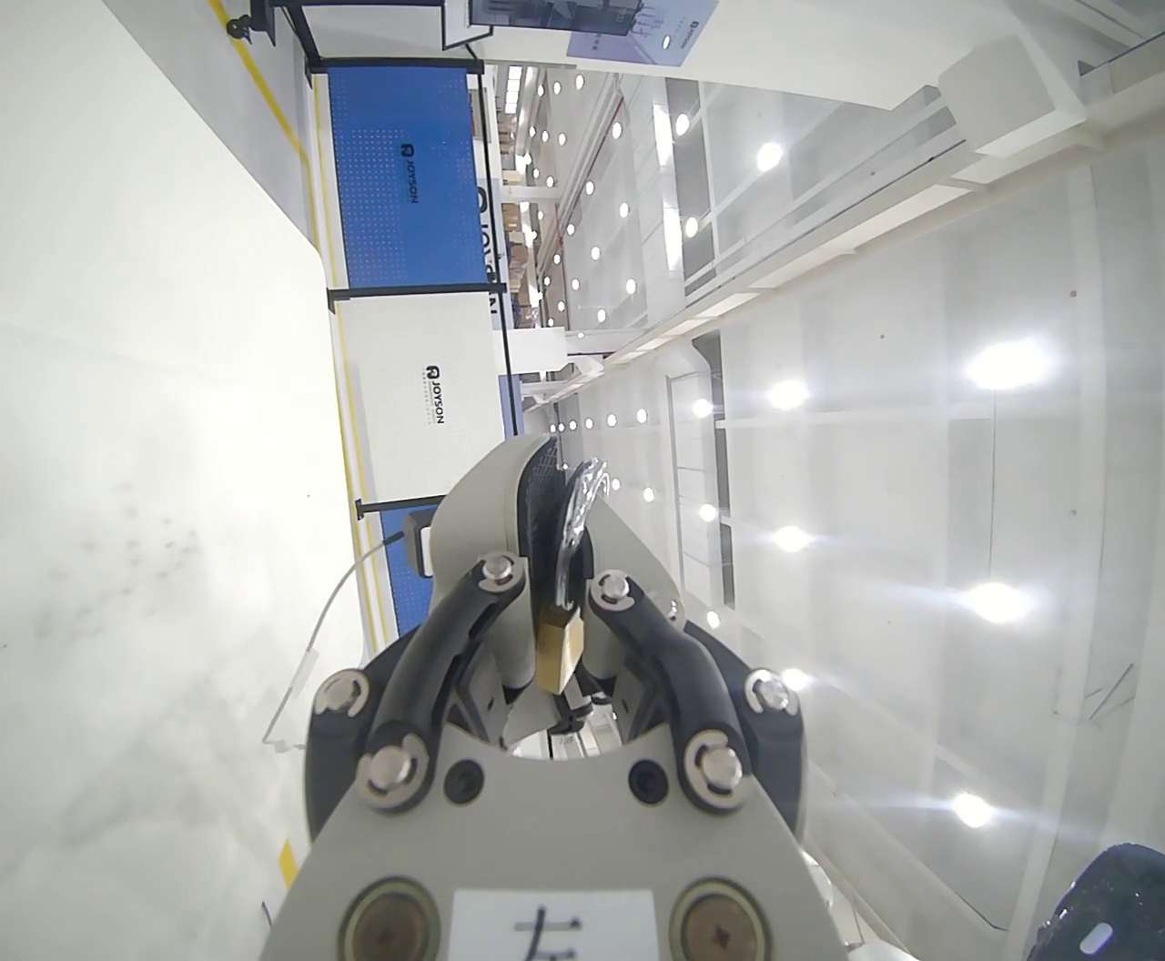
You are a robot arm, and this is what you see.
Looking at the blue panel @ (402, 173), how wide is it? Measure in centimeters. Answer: 86.8
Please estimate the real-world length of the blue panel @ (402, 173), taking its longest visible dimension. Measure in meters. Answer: 1.385
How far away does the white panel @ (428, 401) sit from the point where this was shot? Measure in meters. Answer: 2.903
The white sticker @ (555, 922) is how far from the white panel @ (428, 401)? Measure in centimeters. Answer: 305.8
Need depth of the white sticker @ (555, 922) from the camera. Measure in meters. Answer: 0.046
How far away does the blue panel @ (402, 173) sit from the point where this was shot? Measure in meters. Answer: 2.680
